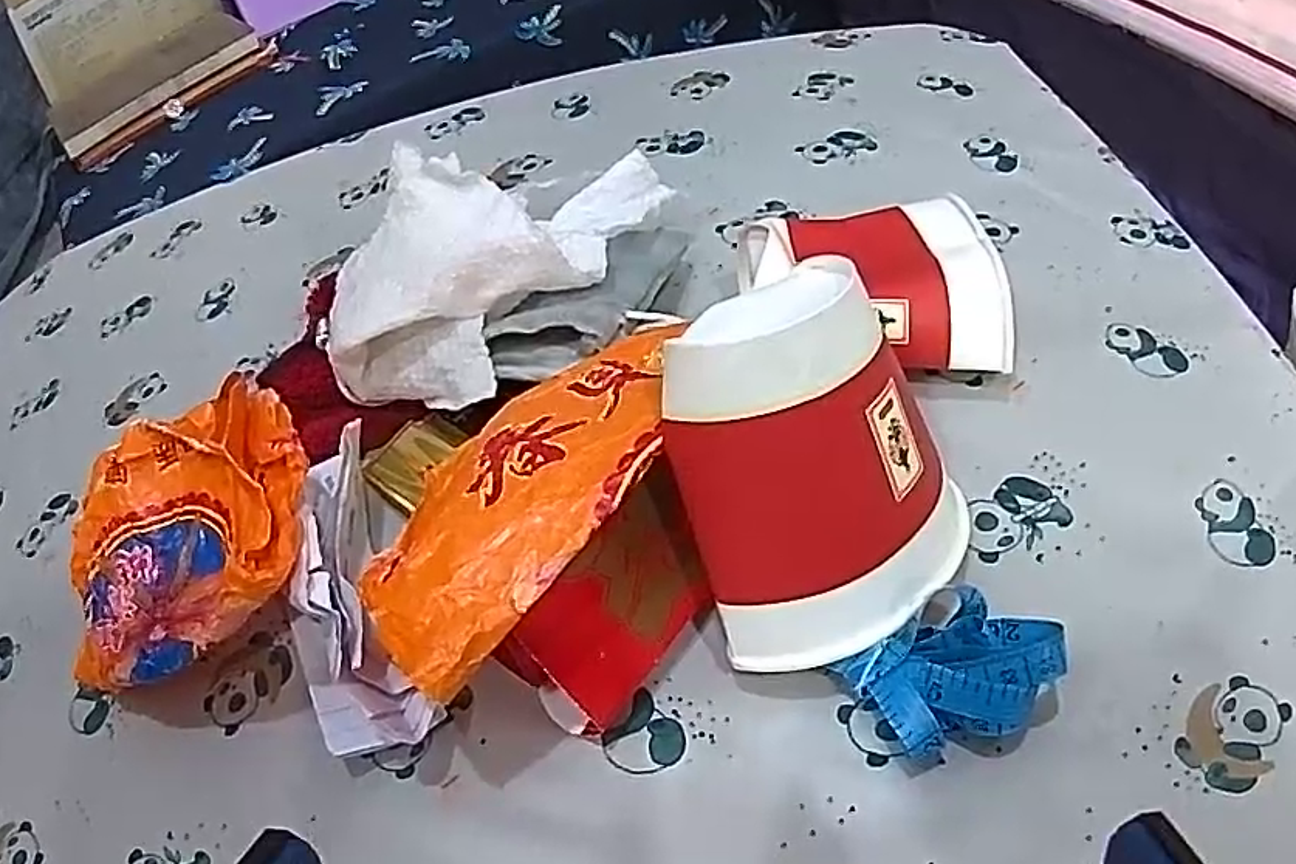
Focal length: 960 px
What size is the red paper cup seen at (827, 517) along its longest edge in m? Roughly is fine. Answer in a sentence.
That's around 0.09 metres.
